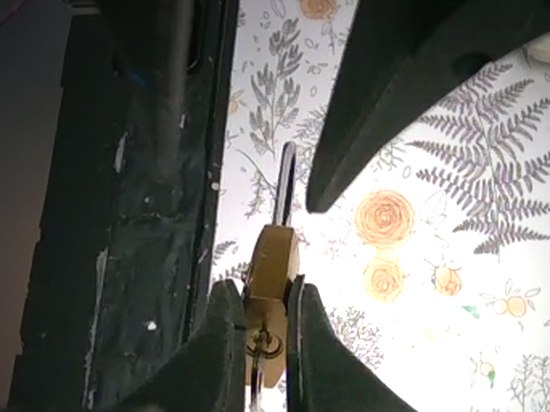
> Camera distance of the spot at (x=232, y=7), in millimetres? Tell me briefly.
About 487 millimeters.
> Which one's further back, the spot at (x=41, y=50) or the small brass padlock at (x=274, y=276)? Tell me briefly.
the spot at (x=41, y=50)
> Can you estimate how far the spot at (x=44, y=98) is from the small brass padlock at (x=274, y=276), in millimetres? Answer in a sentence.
I get 407 millimeters.
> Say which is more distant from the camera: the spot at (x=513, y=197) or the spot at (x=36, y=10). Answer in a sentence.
The spot at (x=36, y=10) is the more distant one.
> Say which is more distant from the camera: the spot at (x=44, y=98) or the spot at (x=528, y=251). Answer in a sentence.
It's the spot at (x=44, y=98).
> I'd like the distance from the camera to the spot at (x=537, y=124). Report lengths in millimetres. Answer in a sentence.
It's roughly 417 millimeters from the lens.
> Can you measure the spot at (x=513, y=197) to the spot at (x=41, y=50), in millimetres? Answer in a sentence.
I'd say 377 millimeters.
